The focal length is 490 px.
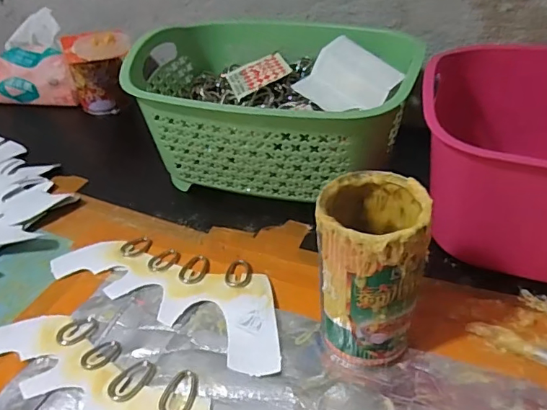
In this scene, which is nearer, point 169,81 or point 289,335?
point 289,335

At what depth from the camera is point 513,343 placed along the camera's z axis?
12.68 inches

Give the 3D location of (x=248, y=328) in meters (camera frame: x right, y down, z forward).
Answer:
(-0.018, 0.089, 0.352)

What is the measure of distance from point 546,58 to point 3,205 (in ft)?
1.693

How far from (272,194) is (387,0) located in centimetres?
24.8

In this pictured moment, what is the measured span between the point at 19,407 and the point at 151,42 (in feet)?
1.096

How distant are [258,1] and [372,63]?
20.5 cm

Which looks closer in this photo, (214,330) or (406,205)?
(406,205)

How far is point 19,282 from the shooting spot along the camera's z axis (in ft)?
1.336

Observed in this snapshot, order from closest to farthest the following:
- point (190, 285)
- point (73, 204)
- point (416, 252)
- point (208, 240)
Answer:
point (416, 252), point (190, 285), point (208, 240), point (73, 204)

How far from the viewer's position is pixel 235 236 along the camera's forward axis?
1.434 feet

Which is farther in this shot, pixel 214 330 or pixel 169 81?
pixel 169 81

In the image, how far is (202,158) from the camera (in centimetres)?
44.6

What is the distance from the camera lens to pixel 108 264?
1.360 feet

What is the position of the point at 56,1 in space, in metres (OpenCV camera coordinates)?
(-0.304, -0.286, 0.695)

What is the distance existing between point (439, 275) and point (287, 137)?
0.165 metres

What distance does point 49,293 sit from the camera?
39.6 centimetres

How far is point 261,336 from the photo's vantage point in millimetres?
345

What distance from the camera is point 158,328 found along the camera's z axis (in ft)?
1.183

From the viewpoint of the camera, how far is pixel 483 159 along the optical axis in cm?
34.9

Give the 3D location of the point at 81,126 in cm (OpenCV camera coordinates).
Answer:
(-25.5, -10.4, 65.6)

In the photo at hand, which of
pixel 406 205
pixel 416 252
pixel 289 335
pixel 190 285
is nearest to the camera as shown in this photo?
pixel 416 252

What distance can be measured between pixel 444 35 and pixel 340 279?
13.80 inches
